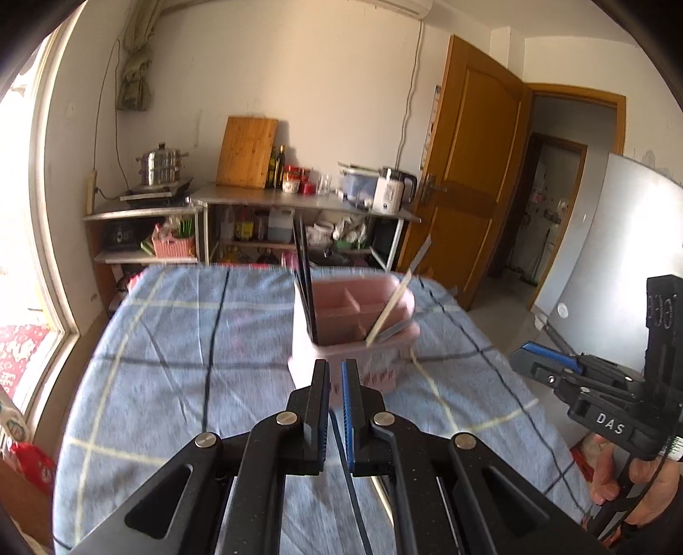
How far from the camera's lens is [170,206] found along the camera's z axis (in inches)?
39.10

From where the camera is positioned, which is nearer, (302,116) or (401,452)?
(401,452)

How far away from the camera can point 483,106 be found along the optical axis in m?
1.095

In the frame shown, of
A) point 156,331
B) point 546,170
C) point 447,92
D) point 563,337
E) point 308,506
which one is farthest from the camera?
point 546,170

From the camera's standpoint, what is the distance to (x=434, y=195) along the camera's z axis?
139.4 cm

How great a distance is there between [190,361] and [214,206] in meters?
1.182

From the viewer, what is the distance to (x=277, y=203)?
45.90 inches

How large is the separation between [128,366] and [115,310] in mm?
1350

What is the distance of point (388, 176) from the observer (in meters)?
1.216

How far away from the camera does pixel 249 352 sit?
38.1cm

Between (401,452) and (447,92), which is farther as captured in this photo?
(447,92)

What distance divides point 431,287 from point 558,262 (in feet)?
8.171

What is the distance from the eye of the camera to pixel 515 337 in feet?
6.255

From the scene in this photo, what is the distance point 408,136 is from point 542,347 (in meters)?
1.784

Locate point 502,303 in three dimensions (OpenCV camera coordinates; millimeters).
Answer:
(1739, 51, 2396)

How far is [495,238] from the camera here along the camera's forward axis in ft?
5.506

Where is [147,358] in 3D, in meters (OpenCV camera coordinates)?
(-0.292, 0.091, 0.316)

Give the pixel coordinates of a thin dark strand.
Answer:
(348,478)
